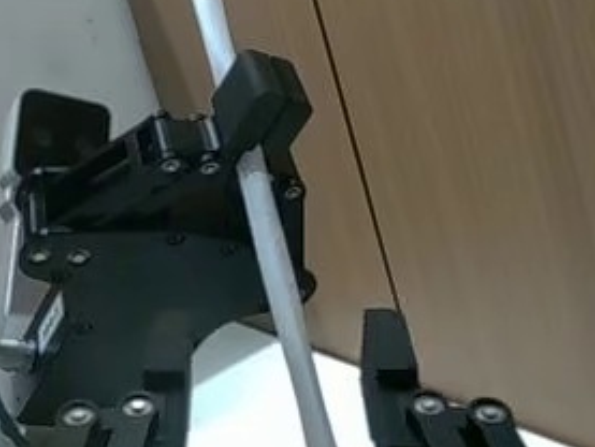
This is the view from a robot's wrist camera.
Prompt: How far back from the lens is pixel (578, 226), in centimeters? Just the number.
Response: 52.8

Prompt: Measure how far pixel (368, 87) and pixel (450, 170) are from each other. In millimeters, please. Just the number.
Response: 95

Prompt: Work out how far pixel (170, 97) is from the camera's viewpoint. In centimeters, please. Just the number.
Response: 96.1

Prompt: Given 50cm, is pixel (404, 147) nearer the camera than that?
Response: No.

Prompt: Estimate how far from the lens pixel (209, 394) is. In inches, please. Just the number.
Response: 33.2

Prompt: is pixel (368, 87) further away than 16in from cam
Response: Yes.

